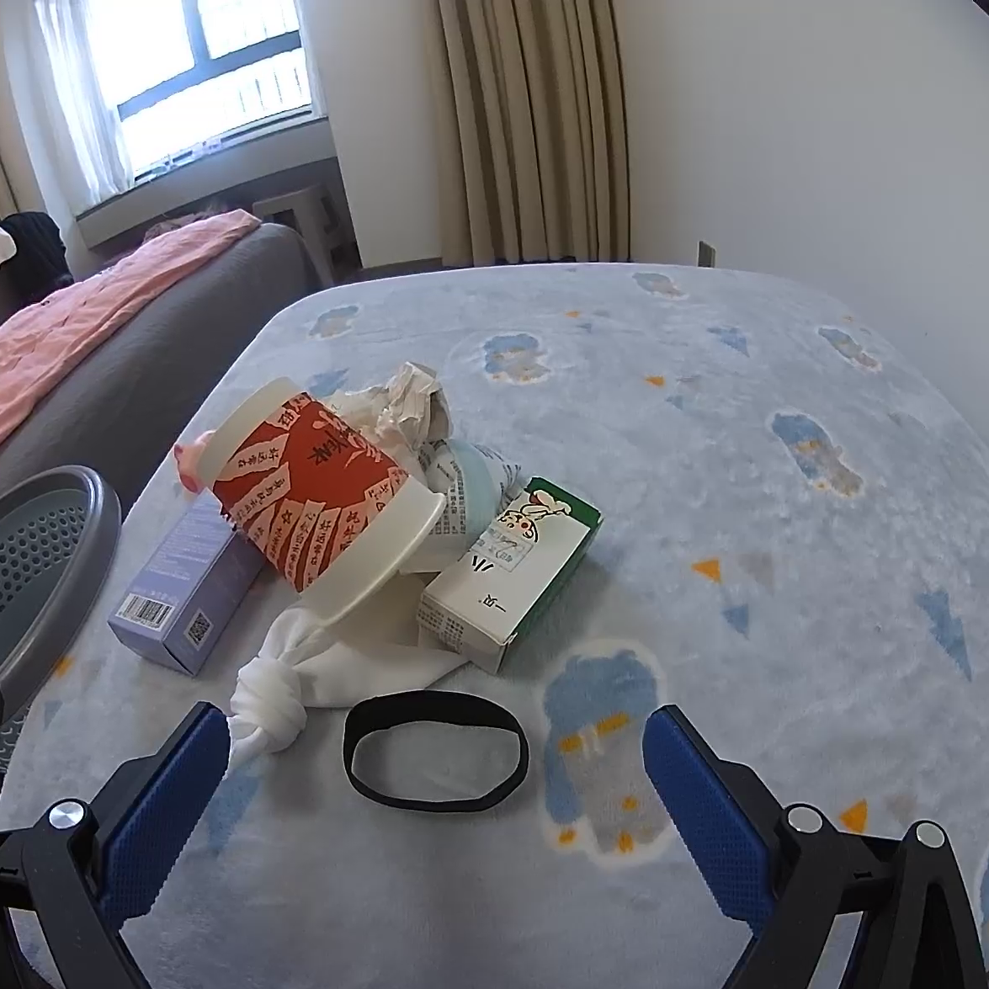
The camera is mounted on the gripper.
Input: Tearing strips off a print of this image starting at its top, which of the tipped red-and-white paper cup or the knotted white sock near (x=302, y=673) is torn away first?
Output: the tipped red-and-white paper cup
Input: Reading the photo as a north-up map, which of the knotted white sock near (x=302, y=673) or the tipped red-and-white paper cup would you reach first when walking in from its southern edge?
Output: the knotted white sock
Input: Splitting the image down the middle and listing items per half, on which half's list, right or left, does the purple box near (x=183, y=582) not appear?
Output: right
